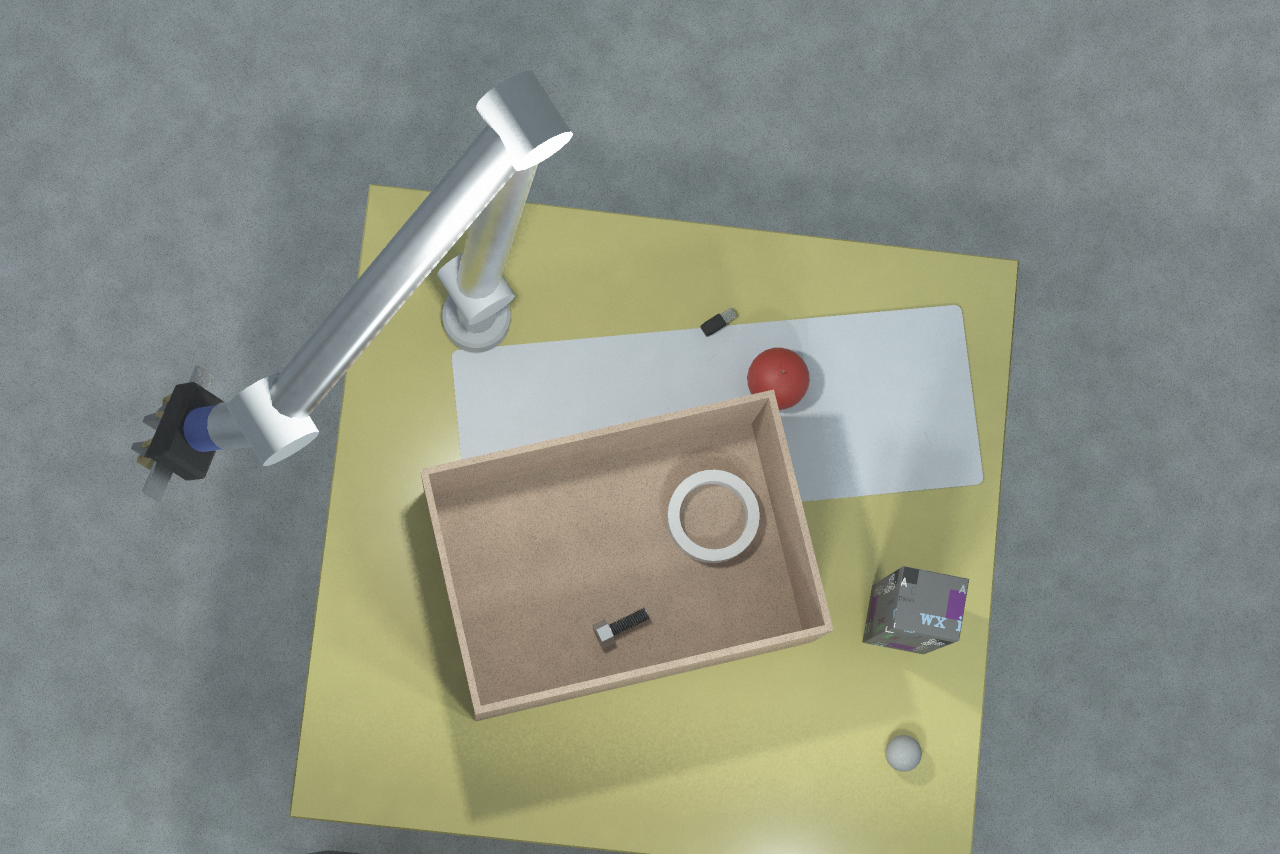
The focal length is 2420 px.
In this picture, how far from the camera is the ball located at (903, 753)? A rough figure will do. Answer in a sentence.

The depth is 2.6 meters.

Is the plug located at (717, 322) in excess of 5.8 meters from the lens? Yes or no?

no

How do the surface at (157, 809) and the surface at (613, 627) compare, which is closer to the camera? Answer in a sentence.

The surface at (613, 627) is closer to the camera.

